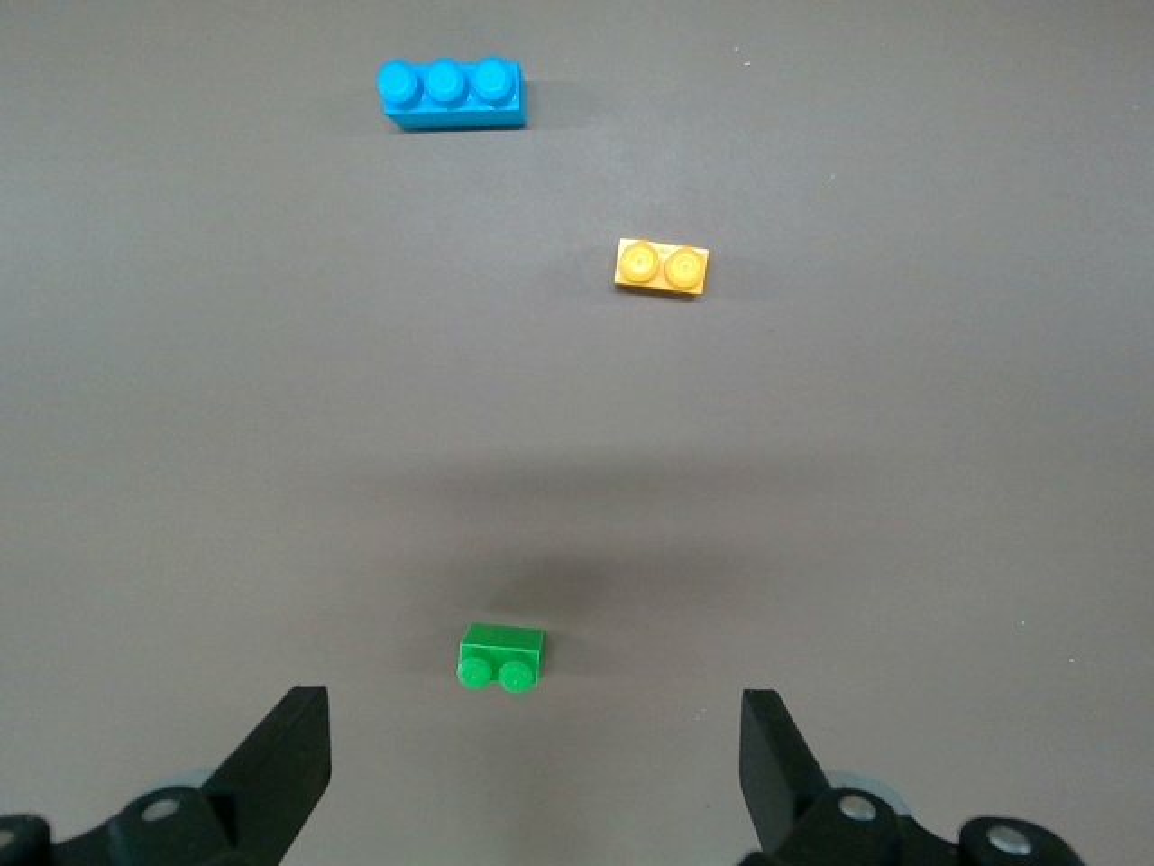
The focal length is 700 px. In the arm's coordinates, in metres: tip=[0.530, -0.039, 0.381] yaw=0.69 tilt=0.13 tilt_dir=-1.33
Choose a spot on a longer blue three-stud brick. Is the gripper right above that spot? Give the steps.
Longer blue three-stud brick: at (442, 94)
Spot straight below the gripper: (596, 419)
Error right in the picture: about -0.097 m
Error up in the picture: about 0.228 m
Picture right, in the arm's axes = (cos(yaw), sin(yaw)) = (cos(0.69), sin(0.69)) = (0.771, 0.637)
Picture up, in the arm's axes = (-sin(yaw), cos(yaw)) = (-0.637, 0.771)
Move = error right * picture right + error up * picture up = -0.097 * (0.771, 0.637) + 0.228 * (-0.637, 0.771) = (-0.220, 0.114) m
Goal = tip + move = (0.530, -0.039) + (-0.220, 0.114) = (0.310, 0.075) m
Distance to move = sqrt((-0.220)^2 + 0.114^2) = 0.248 m
Lined up (within 0.02 m)? 0.248 >= 0.02, so no
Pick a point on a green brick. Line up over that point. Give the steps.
Green brick: at (502, 654)
Spot straight below the gripper: (596, 419)
Error right in the picture: about -0.075 m
Error up in the picture: about -0.178 m
Picture right, in the arm's axes = (cos(yaw), sin(yaw)) = (cos(0.69), sin(0.69)) = (0.771, 0.637)
Picture up, in the arm's axes = (-sin(yaw), cos(yaw)) = (-0.637, 0.771)
Move = error right * picture right + error up * picture up = -0.075 * (0.771, 0.637) + (-0.178) * (-0.637, 0.771) = (0.056, -0.185) m
Goal = tip + move = (0.530, -0.039) + (0.056, -0.185) = (0.586, -0.224) m
Distance to move = sqrt(0.056^2 + (-0.185)^2) = 0.193 m
Lined up before the move (within 0.02 m)? 0.193 >= 0.02, so no
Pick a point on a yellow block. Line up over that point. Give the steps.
Yellow block: at (651, 266)
Spot straight below the gripper: (596, 419)
Error right in the picture: about 0.042 m
Error up in the picture: about 0.113 m
Picture right, in the arm's axes = (cos(yaw), sin(yaw)) = (cos(0.69), sin(0.69)) = (0.771, 0.637)
Picture up, in the arm's axes = (-sin(yaw), cos(yaw)) = (-0.637, 0.771)
Move = error right * picture right + error up * picture up = 0.042 * (0.771, 0.637) + 0.113 * (-0.637, 0.771) = (-0.040, 0.114) m
Goal = tip + move = (0.530, -0.039) + (-0.040, 0.114) = (0.490, 0.075) m
Distance to move = sqrt((-0.040)^2 + 0.114^2) = 0.121 m
Lined up before the move (within 0.02 m)? 0.121 >= 0.02, so no
